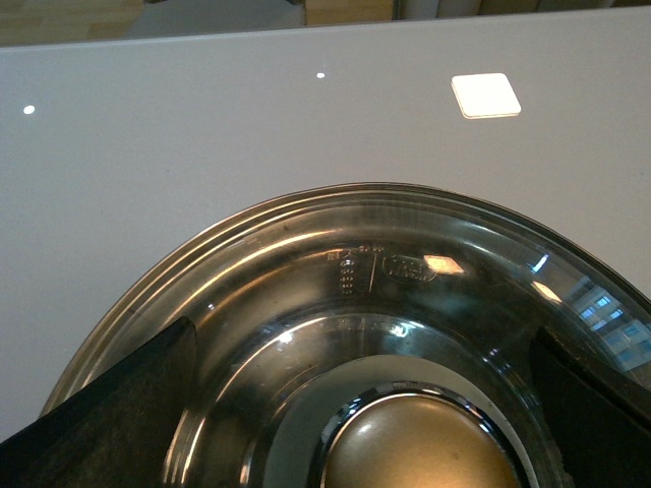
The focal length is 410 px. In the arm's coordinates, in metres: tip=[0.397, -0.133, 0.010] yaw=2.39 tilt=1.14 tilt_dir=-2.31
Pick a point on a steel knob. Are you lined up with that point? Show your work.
Steel knob: at (417, 447)
Where the gripper would land, going straight down: (352, 375)
Offset right in the picture ≈ 0.009 m
Offset up in the picture ≈ -0.027 m
Picture right, in the arm's axes = (cos(yaw), sin(yaw)) = (cos(2.39), sin(2.39)) = (-0.731, 0.683)
Picture up, in the arm's axes = (-sin(yaw), cos(yaw)) = (-0.683, -0.731)
Move = offset right × picture right + offset up × picture up = 0.009 × (-0.731, 0.683) + (-0.027) × (-0.683, -0.731) = (0.012, 0.026) m
Target = tip + move = (0.397, -0.133) + (0.012, 0.026) = (0.409, -0.107) m
Length of the move = √(0.012² + 0.026²) = 0.029 m
Lined up (within 0.02 m)? 0.029 ≥ 0.02, so no
